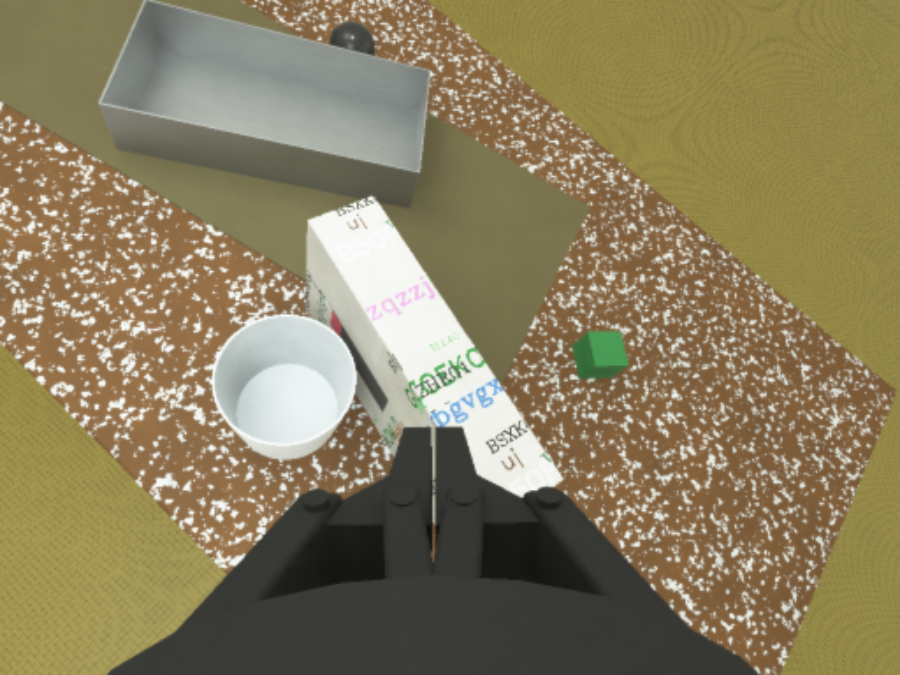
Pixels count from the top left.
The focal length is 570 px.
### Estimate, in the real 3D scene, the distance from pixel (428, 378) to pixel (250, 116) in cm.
34

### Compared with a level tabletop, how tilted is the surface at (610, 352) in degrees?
0

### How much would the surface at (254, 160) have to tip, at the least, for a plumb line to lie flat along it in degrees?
0

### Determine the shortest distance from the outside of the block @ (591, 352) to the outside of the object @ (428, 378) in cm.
13

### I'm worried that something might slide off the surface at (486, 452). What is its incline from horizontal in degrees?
0

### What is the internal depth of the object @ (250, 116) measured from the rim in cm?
5

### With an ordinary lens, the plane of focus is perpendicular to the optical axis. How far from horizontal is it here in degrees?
28

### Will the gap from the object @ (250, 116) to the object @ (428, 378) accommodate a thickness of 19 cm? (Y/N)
N

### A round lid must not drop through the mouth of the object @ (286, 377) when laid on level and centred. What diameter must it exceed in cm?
8

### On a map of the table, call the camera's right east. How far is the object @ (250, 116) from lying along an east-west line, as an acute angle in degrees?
4

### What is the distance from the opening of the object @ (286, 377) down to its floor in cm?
7

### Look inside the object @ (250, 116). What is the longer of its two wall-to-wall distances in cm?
24

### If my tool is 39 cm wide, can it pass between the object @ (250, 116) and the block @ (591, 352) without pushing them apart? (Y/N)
N

